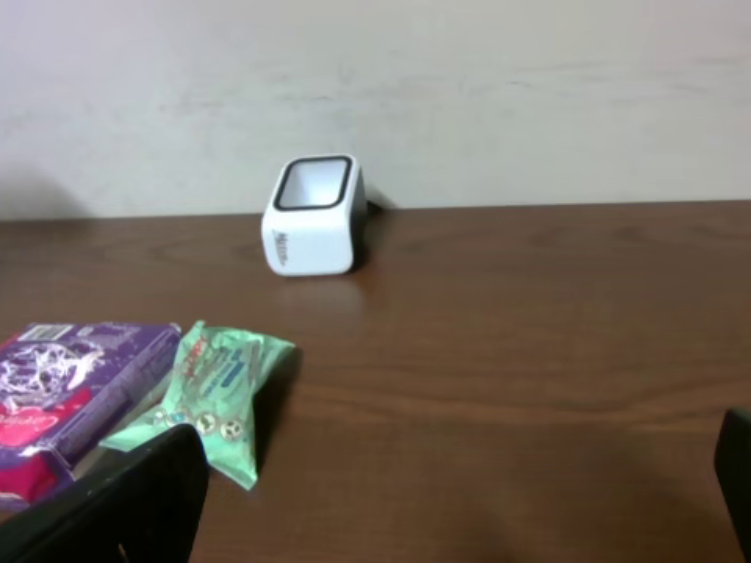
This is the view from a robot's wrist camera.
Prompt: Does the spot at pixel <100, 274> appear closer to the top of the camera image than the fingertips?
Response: yes

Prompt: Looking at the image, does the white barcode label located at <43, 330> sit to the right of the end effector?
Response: no

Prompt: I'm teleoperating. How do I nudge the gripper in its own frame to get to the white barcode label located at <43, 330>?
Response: left: 28.7cm; down: 10.7cm; forward: 23.1cm

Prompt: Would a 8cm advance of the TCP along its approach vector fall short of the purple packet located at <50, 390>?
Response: yes

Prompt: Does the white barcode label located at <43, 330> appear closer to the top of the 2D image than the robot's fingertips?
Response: yes

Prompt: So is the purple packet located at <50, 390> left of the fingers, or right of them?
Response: left

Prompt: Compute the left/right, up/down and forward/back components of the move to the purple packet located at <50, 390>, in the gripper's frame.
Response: left: 23.6cm; down: 11.1cm; forward: 16.8cm

